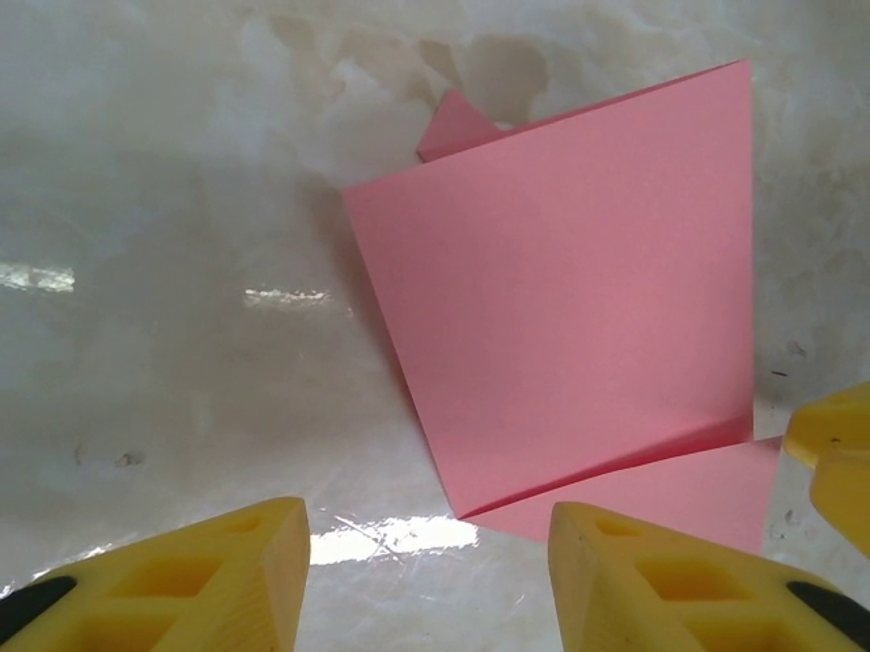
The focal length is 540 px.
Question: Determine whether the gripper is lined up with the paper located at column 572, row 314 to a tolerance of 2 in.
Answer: Yes.

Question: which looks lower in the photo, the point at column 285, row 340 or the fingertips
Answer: In the photo, the fingertips appear lower than the point at column 285, row 340.

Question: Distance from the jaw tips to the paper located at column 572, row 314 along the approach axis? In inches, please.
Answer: I'd say 2.2 in.

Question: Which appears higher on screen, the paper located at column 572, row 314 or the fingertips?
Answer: In the photo, the paper located at column 572, row 314 appears higher than the fingertips.

